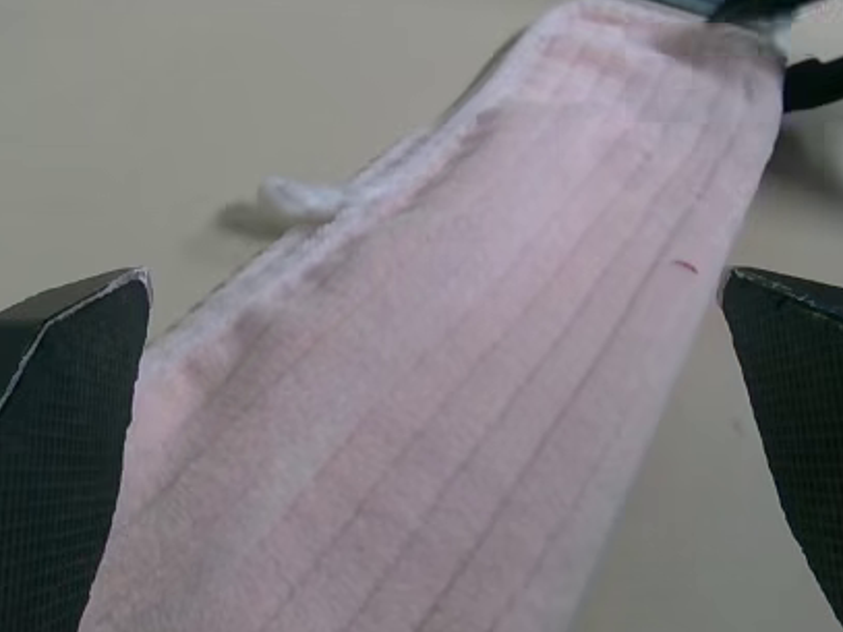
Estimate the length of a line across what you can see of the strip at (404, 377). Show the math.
True size ≈ 12.0 cm
Opposite edges: (213, 292), (631, 478)
Size in the image = √((631 - 213)² + (478 - 292)²) = 458 px
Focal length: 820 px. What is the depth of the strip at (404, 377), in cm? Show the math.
Depth = focal length × true size / size in the image = 820 × 12.0 / 458 = 21.5 cm
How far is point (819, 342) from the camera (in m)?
0.080
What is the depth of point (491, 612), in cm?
17.3
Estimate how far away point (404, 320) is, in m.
0.226
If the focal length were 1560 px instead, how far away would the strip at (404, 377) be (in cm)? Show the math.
Depth = focal length × true size / size in the image = 1560 × 12.0 / 458 = 40.9 cm
